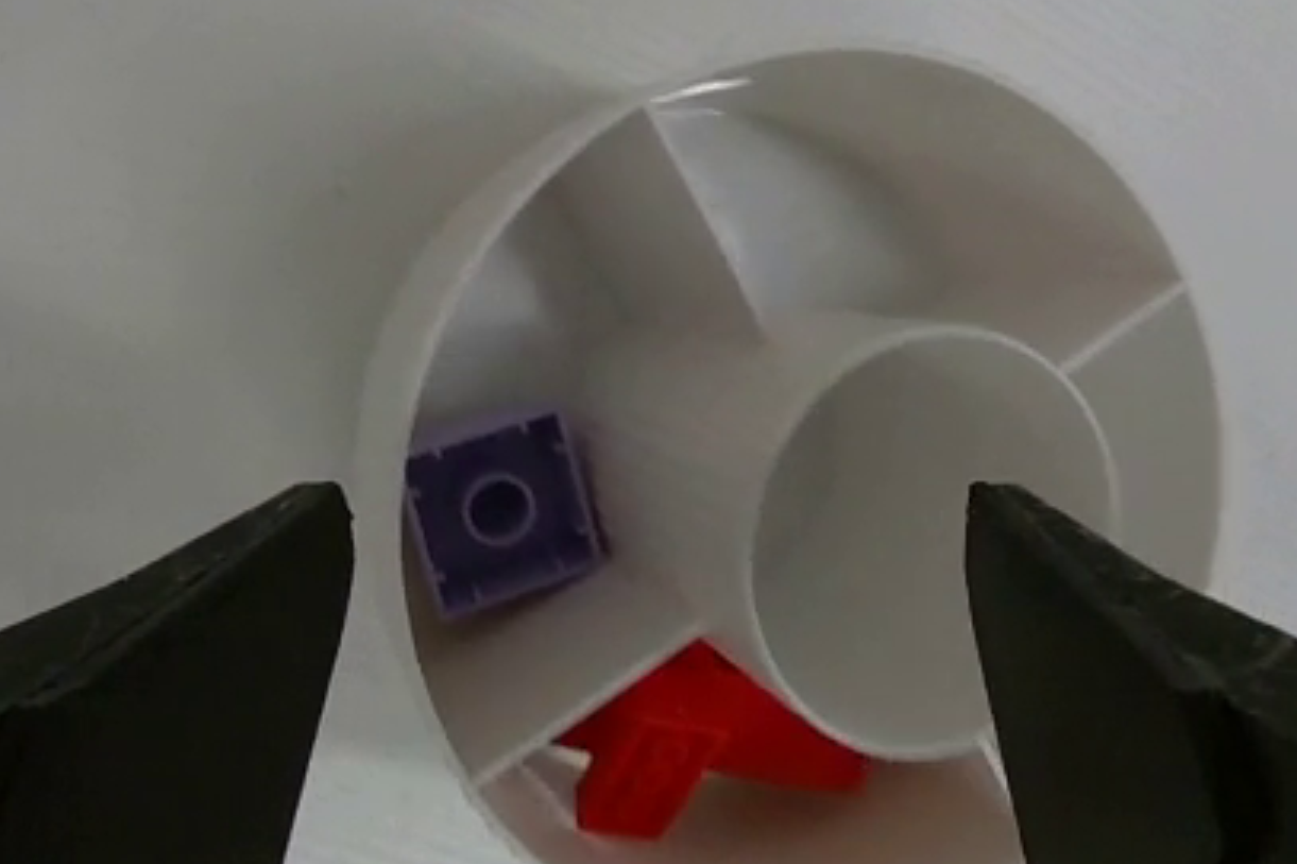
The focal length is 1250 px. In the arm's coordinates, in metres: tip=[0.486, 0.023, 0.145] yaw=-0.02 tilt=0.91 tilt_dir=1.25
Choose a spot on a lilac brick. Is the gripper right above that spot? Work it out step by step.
Lilac brick: pixel (501, 514)
Where the gripper would land: (507, 450)
Offset right in the picture ≈ -0.001 m
Offset up in the picture ≈ -0.012 m
Picture right, in the arm's axes = (cos(yaw), sin(yaw)) = (cos(-0.02), sin(-0.02)) = (1.000, -0.020)
Picture up, in the arm's axes = (-sin(yaw), cos(yaw)) = (0.020, 1.000)
Move = offset right × picture right + offset up × picture up = -0.001 × (1.000, -0.020) + (-0.012) × (0.020, 1.000) = (-0.001, -0.012) m
Goal = tip + move = (0.486, 0.023) + (-0.001, -0.012) = (0.485, 0.011) m
Distance to move = √((-0.001)² + (-0.012)²) = 0.012 m
Lined up (within 0.02 m)? 0.012 < 0.02, so yes
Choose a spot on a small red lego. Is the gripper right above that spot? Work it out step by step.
Small red lego: pixel (693, 715)
Where the gripper would land: (507, 450)
Offset right in the picture ≈ 0.025 m
Offset up in the picture ≈ -0.043 m
Picture right, in the arm's axes = (cos(yaw), sin(yaw)) = (cos(-0.02), sin(-0.02)) = (1.000, -0.020)
Picture up, in the arm's axes = (-sin(yaw), cos(yaw)) = (0.020, 1.000)
Move = offset right × picture right + offset up × picture up = 0.025 × (1.000, -0.020) + (-0.043) × (0.020, 1.000) = (0.024, -0.043) m
Goal = tip + move = (0.486, 0.023) + (0.024, -0.043) = (0.510, -0.020) m
Distance to move = √(0.024² + (-0.043)²) = 0.049 m
Lined up (within 0.02 m)? 0.049 ≥ 0.02, so no
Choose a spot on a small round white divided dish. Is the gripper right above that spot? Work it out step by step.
Small round white divided dish: pixel (967, 278)
Where the gripper would land: (507, 450)
Offset right in the picture ≈ 0.103 m
Offset up in the picture ≈ 0.033 m
Picture right, in the arm's axes = (cos(yaw), sin(yaw)) = (cos(-0.02), sin(-0.02)) = (1.000, -0.020)
Picture up, in the arm's axes = (-sin(yaw), cos(yaw)) = (0.020, 1.000)
Move = offset right × picture right + offset up × picture up = 0.103 × (1.000, -0.020) + 0.033 × (0.020, 1.000) = (0.104, 0.031) m
Goal = tip + move = (0.486, 0.023) + (0.104, 0.031) = (0.590, 0.054) m
Distance to move = √(0.104² + 0.031²) = 0.109 m
Lined up (within 0.02 m)? 0.109 ≥ 0.02, so no
